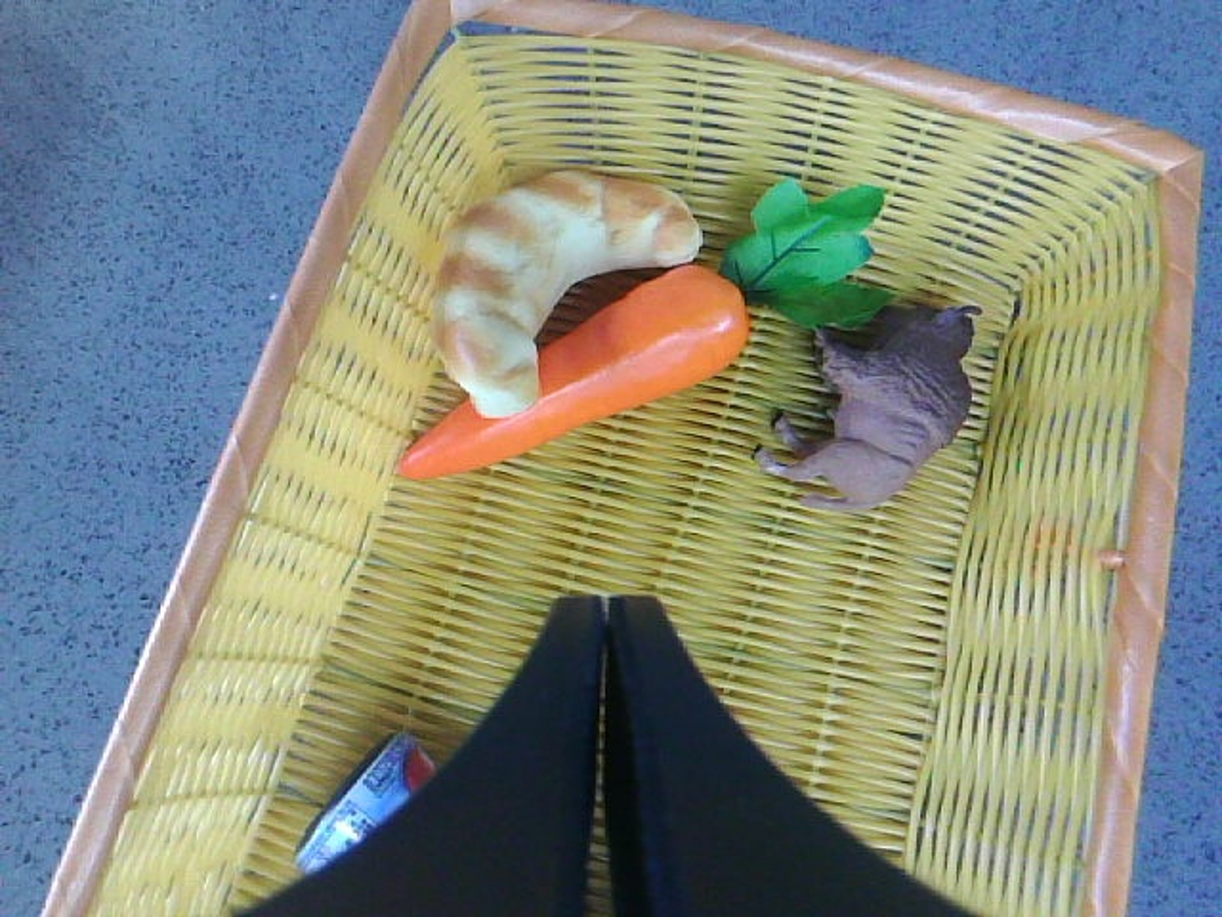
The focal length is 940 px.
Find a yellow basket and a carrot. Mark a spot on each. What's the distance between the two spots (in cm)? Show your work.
Yellow basket: at (940, 654), depth ≈ 34.3 cm
Carrot: at (680, 325), depth ≈ 33.4 cm
Offset across the image ≈ 15.2 cm
Depth offset = 34.3 − 33.4 = 0.9 cm
Straight-line distance = √(offset across the image² + depth offset²) = √(15.2² + 0.9²) = 15.2 cm
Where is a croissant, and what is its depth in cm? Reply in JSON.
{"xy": [562, 228], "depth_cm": 33.9}
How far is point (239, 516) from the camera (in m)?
0.296
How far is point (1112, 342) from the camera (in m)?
0.331
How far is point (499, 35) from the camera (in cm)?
34.7
